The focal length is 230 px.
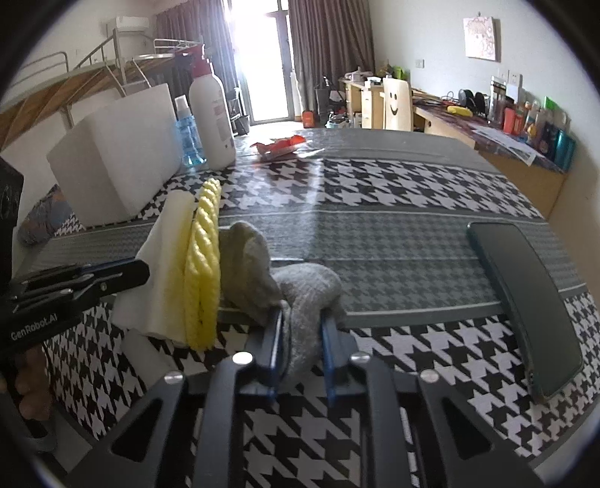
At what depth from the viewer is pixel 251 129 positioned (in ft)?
10.391

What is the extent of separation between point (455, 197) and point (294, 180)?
0.620 feet

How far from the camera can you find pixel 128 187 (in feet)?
0.746

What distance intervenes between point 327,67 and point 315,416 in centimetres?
376.3

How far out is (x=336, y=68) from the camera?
8.276 ft

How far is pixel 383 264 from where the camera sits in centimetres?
15.8

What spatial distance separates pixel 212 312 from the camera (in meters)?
0.097

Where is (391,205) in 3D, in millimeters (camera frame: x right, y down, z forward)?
(88, -49, 207)

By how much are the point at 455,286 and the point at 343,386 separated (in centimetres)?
11.9

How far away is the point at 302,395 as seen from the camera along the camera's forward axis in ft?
0.335

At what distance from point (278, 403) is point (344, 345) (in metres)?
0.050

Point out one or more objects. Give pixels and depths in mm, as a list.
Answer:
- limp grey cloth (300, 285): 120 mm

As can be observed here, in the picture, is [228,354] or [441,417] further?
[228,354]

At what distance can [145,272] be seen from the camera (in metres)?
0.126

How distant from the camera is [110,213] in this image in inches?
9.30

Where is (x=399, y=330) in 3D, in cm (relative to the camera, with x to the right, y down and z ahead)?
(5.8, 4.4, 12.1)

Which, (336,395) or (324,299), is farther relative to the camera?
(324,299)

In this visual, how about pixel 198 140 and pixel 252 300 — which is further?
pixel 198 140
